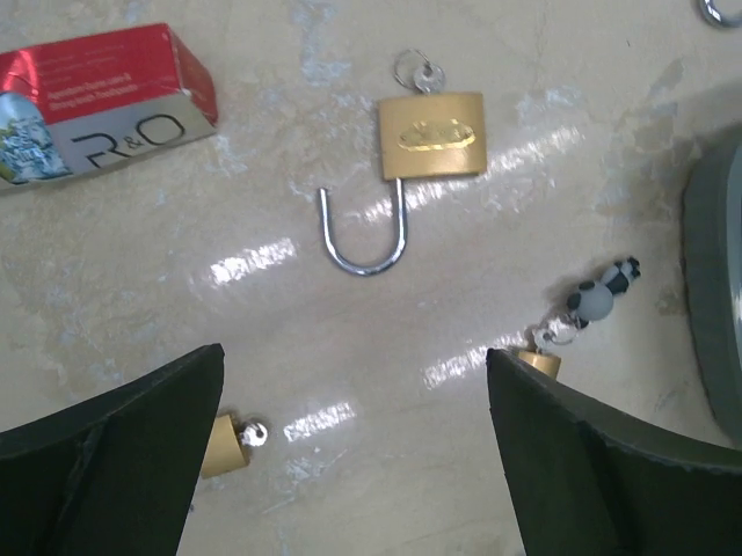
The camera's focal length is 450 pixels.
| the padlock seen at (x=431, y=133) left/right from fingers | 0.043 m right |
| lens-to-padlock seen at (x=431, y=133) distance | 0.281 m |
